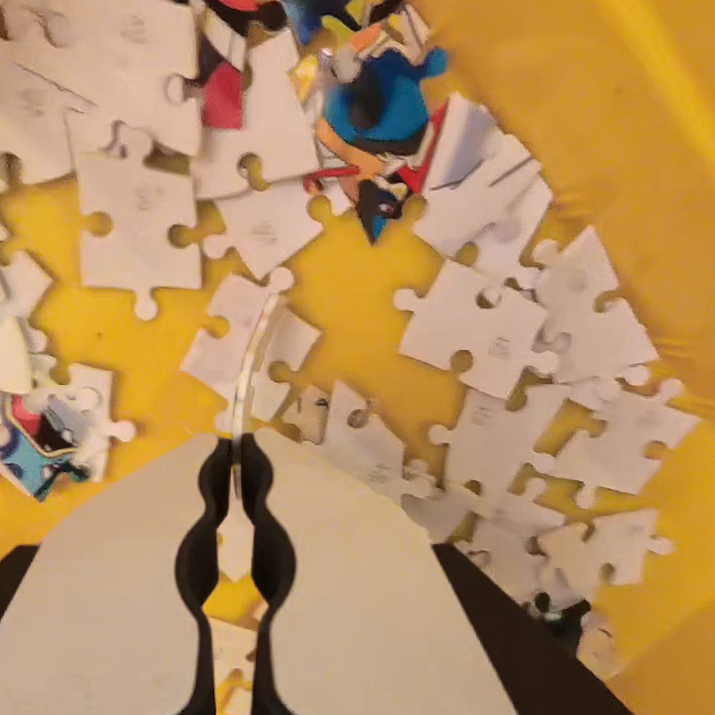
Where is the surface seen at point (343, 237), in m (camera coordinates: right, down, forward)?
(-0.005, -0.026, 0.162)

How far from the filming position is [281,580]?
3.57 inches

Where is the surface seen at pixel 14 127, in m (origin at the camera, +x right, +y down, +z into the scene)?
(-0.073, -0.048, 0.137)

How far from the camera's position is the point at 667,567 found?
0.204 meters

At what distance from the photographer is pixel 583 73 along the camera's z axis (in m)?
0.135

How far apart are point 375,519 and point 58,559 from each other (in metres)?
0.048

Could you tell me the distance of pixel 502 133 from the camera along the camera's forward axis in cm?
16.3

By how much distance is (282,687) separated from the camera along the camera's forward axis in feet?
0.218

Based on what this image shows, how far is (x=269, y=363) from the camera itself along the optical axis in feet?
0.530

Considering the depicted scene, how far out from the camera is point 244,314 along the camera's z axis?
156 mm

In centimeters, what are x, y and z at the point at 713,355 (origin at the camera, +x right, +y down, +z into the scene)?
(8.0, 0.3, 17.3)

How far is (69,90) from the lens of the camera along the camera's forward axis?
0.456 ft

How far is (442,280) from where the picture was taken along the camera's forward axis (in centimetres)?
16.7
